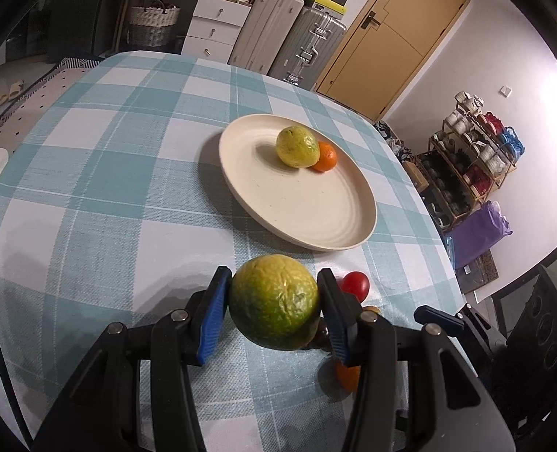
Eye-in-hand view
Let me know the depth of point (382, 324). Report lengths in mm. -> That's 72 mm.
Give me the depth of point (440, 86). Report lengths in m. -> It's 1.469 m away.
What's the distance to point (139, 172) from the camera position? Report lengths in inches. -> About 6.8 in from the camera.
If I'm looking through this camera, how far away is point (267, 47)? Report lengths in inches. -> Estimated at 44.3 in.
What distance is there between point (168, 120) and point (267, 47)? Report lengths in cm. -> About 137.0 cm, straight-line.
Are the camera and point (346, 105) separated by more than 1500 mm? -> Yes.
